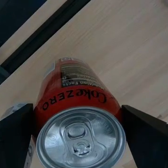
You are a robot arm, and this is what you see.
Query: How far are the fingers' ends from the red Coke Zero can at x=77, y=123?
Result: 2.7 cm
